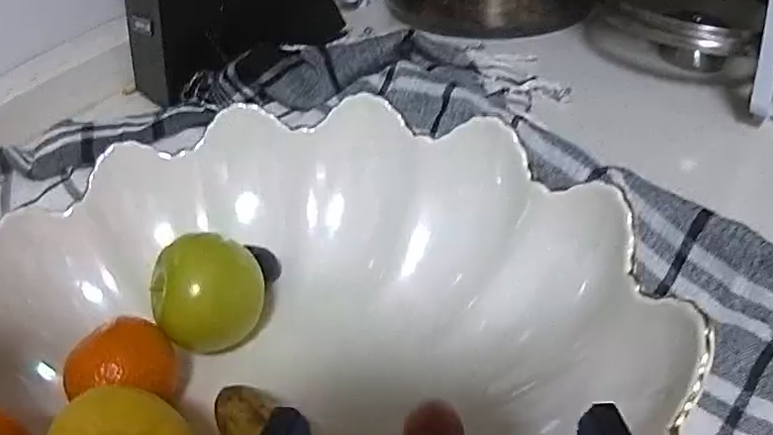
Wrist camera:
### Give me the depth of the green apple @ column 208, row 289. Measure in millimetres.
219 mm

